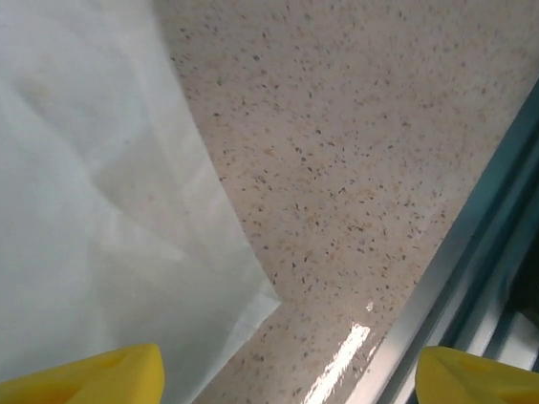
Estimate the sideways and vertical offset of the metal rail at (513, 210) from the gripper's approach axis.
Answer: right by 142 mm, down by 24 mm
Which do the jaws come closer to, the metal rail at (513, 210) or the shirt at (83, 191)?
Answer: the shirt
